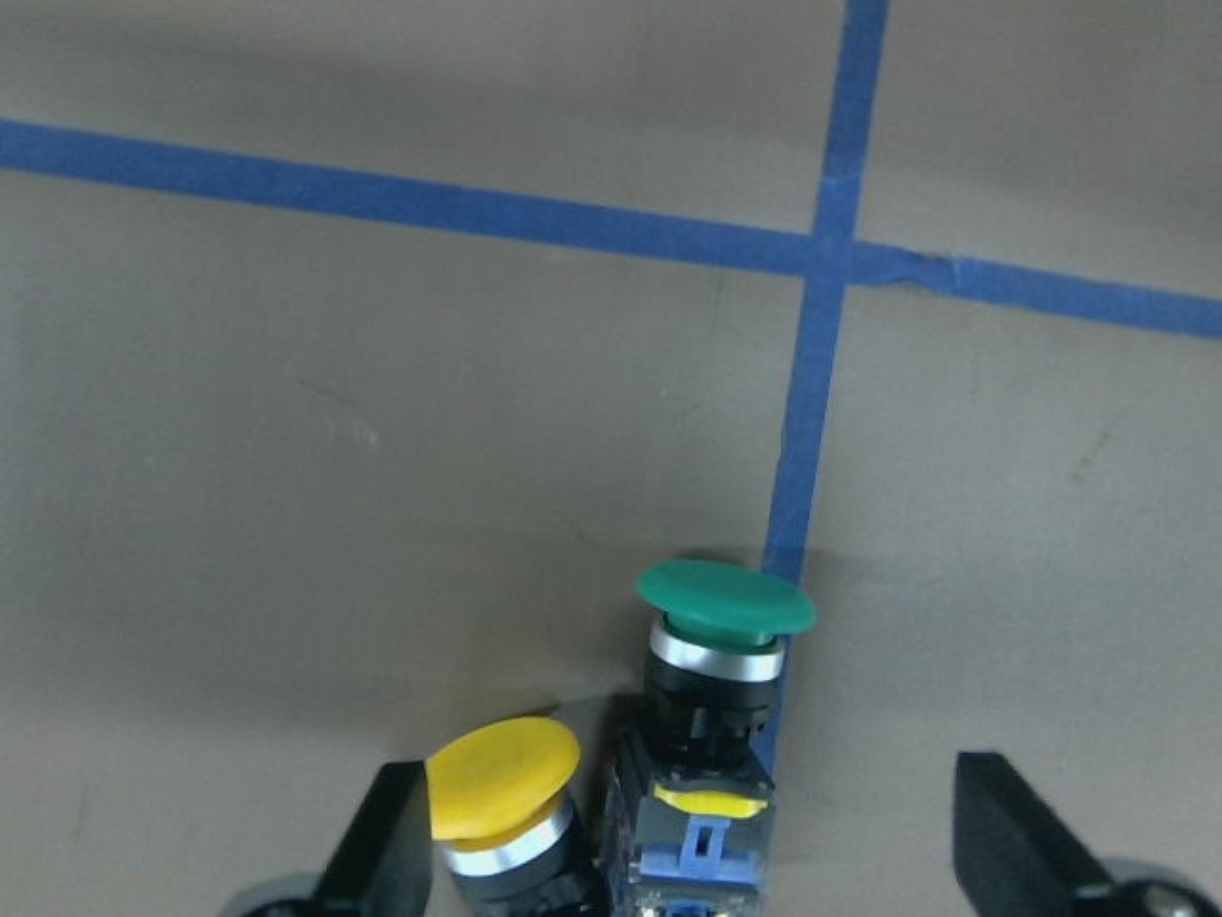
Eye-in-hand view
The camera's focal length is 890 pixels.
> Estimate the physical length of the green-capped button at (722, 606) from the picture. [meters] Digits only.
0.037
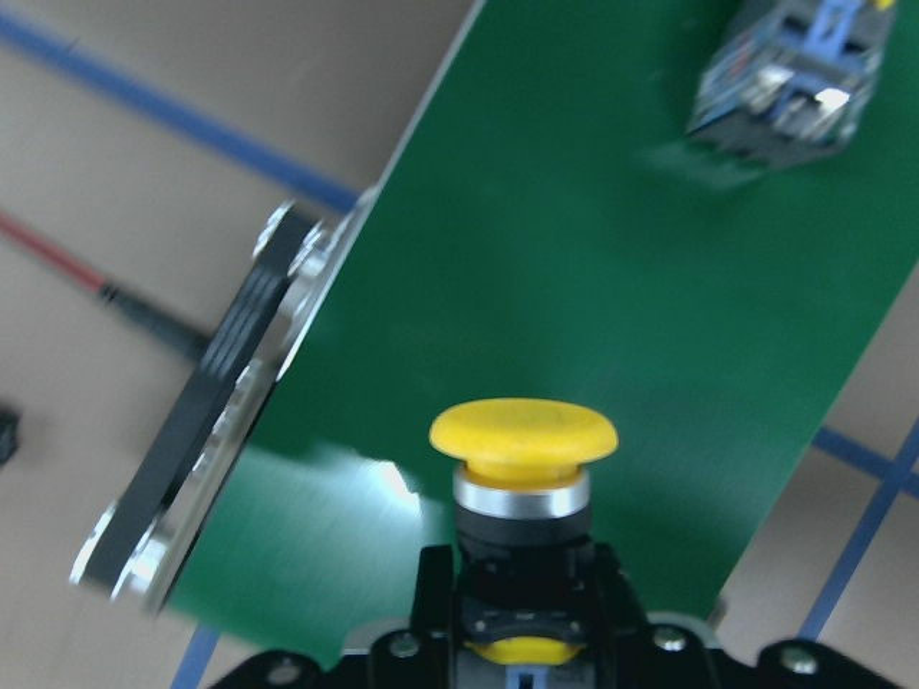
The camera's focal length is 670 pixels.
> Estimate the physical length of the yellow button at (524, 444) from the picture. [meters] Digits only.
0.038
